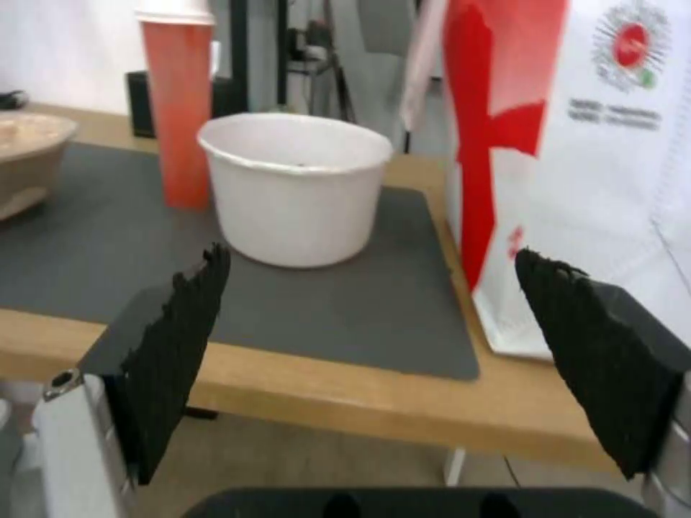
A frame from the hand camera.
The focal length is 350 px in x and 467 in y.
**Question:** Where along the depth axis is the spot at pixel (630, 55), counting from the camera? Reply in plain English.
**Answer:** Measured from the camera, the spot at pixel (630, 55) is 23.8 cm away.

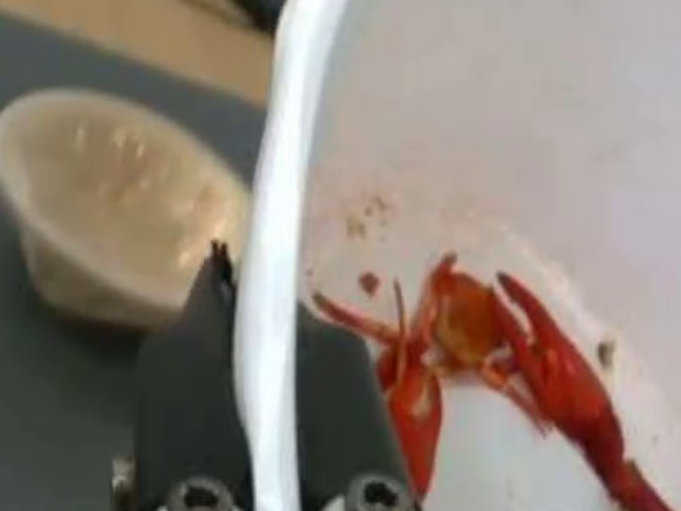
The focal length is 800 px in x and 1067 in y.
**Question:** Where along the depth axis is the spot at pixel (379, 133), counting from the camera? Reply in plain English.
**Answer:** Measured from the camera, the spot at pixel (379, 133) is 19.7 cm away.

